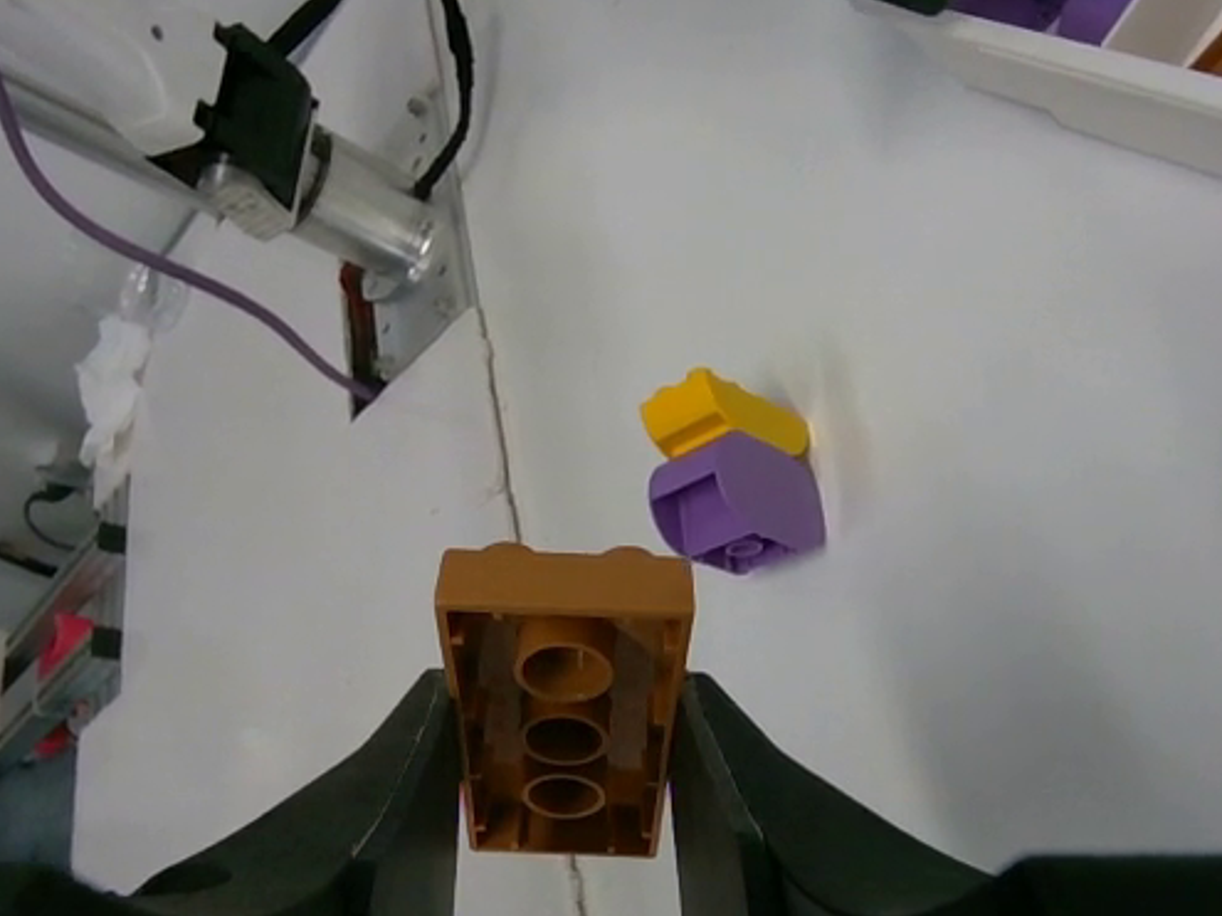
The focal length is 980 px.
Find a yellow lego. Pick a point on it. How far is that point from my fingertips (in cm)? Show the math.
Where the fingertips would meet: pixel (567, 699), depth ≈ 14.9 cm
Yellow lego: pixel (707, 408), depth ≈ 33.5 cm
Forward = object depth - fingertip depth = 33.5 - 14.9 = 18.6 cm
Right of the fingertips ≈ 4.5 cm
Down from the fingertips ≈ -7.3 cm
Distance = sqrt(forward^2 + right^2 + down^2) = sqrt(18.6^2 + 4.5^2 + (-7.3)^2) = 20.5 cm
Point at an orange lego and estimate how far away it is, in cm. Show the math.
Pixel: (564, 645)
Opposite edges: (451, 695), (676, 704)
Apparent size = sqrt((676 - 451)^2 + (704 - 695)^2) = 225 px
Real size ≈ 3.1 cm
Depth = focal length * real size / apparent size = 980 * 3.1 / 225 = 13.5 cm
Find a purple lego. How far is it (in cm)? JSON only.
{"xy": [734, 507], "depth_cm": 32.3}
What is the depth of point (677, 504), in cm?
34.4
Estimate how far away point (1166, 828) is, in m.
0.26
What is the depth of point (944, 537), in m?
0.32
